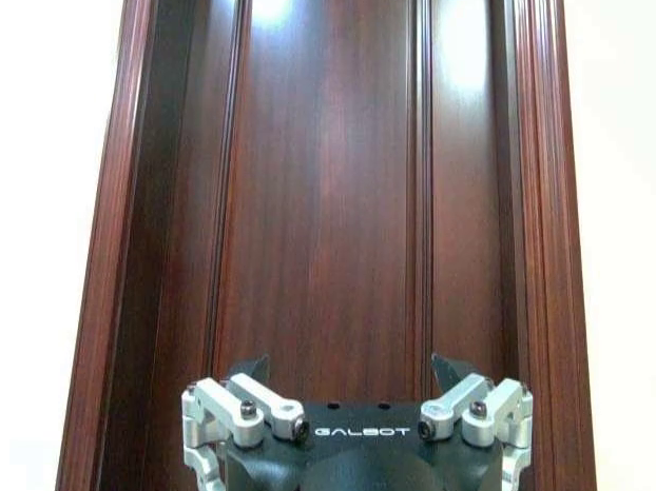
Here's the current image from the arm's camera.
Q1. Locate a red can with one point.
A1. I can't answer that: there isn't a red can in the photo.

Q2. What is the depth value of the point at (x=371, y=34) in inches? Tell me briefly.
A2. About 27.3 inches.

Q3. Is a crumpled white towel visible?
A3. No

